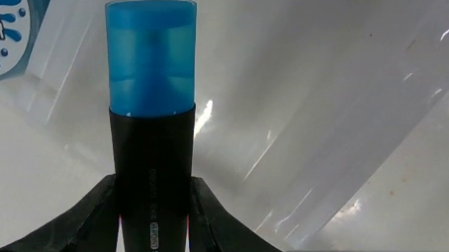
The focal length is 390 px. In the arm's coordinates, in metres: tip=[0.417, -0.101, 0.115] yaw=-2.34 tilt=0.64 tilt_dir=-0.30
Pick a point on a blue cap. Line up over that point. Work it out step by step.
Blue cap: at (150, 100)
Spot straight below the gripper: (154, 186)
Offset right in the picture ≈ 0.008 m
Offset up in the picture ≈ 0.038 m
Picture right, in the arm's axes = (cos(yaw), sin(yaw)) = (cos(-2.34), sin(-2.34)) = (-0.696, -0.718)
Picture up, in the arm's axes = (-sin(yaw), cos(yaw)) = (0.718, -0.696)
Move = offset right · picture right + offset up · picture up = 0.008 · (-0.696, -0.718) + 0.038 · (0.718, -0.696) = (0.022, -0.032) m
Goal = tip + move = (0.417, -0.101) + (0.022, -0.032) = (0.439, -0.133) m
Length of the move = √(0.022² + (-0.032)²) = 0.039 m
Lined up before the move (within 0.02 m)? 0.039 ≥ 0.02, so no
